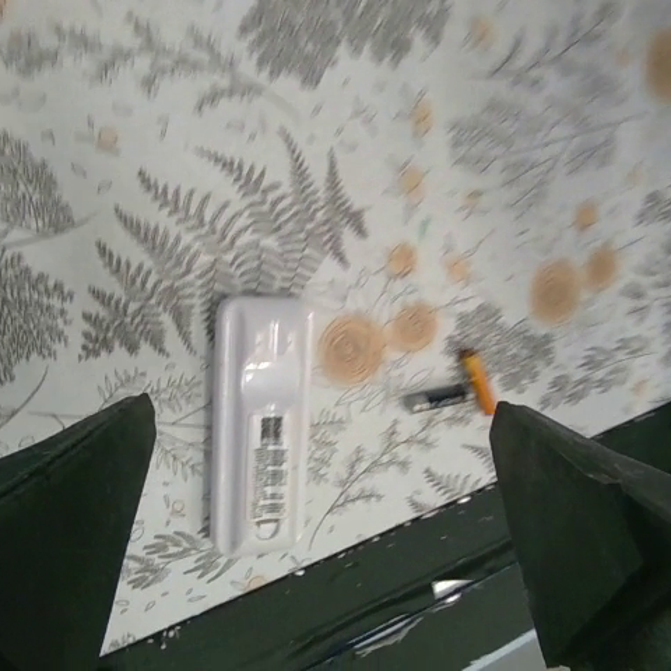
Still short of the battery at pixel (441, 397) after the jaws advance 200mm straight ahead? (Y/N) Answer: N
The battery at pixel (441, 397) — left of the gripper or not? (Y/N) Answer: N
